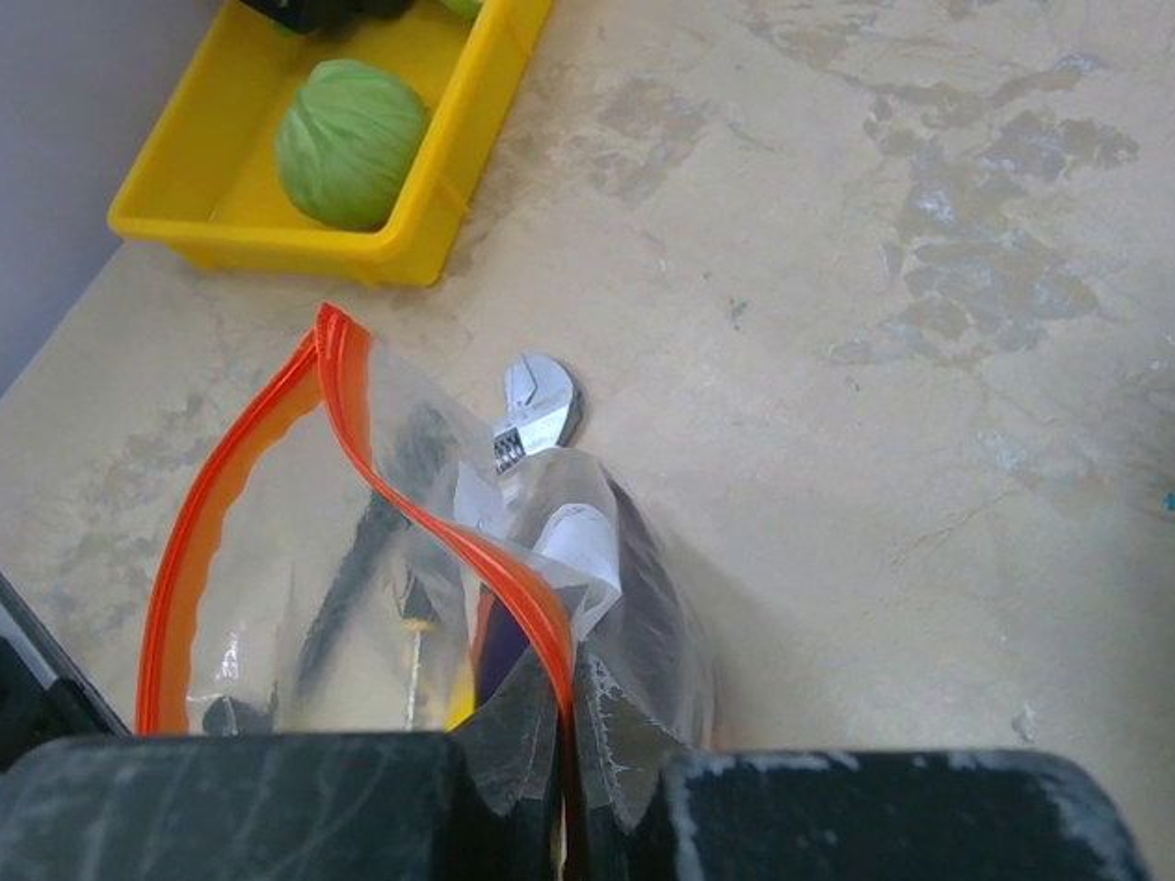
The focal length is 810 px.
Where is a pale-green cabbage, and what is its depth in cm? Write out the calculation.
Position in the image: (352, 129)
Opposite edges: (313, 218), (379, 69)
Span in pixels = √((379 − 313)² + (218 − 69)²) = 163 px
Physical span ≈ 9.4 cm
Distance from the camera = focal length × physical span ÷ span in pixels = 810 × 9.4 ÷ 163 = 46.7 cm
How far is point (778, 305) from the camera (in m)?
0.41
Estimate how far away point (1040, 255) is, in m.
0.37
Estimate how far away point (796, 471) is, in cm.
37.3
